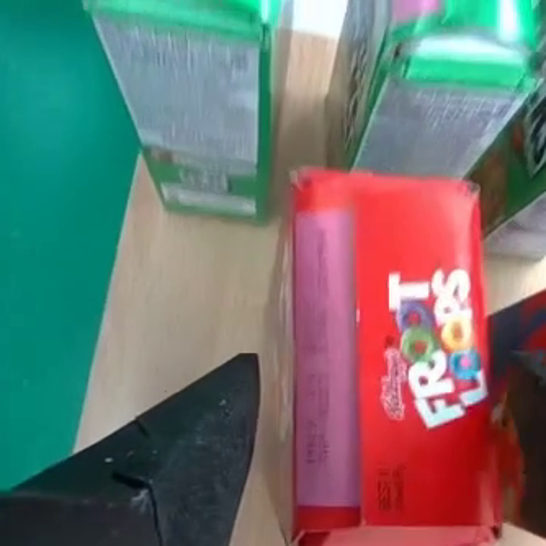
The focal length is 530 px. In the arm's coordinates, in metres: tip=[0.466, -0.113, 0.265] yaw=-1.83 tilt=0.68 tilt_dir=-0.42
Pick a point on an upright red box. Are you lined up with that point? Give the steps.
Upright red box: at (389, 376)
Going straight down, the gripper lands at: (396, 381)
Offset right in the picture ~ -0.004 m
Offset up in the picture ~ -0.001 m
Picture right, in the arm's axes = (cos(yaw), sin(yaw)) = (cos(-1.83), sin(-1.83)) = (-0.256, -0.967)
Picture up, in the arm's axes = (-sin(yaw), cos(yaw)) = (0.967, -0.256)
Move = offset right * picture right + offset up * picture up = -0.004 * (-0.256, -0.967) + (-0.001) * (0.967, -0.256) = (0.000, 0.004) m
Target = tip + move = (0.466, -0.113) + (0.000, 0.004) = (0.466, -0.109) m
Length of the move = sqrt(0.000**2 + 0.004**2) = 0.004 m
Lined up (within 0.02 m)? 0.004 < 0.02, so yes
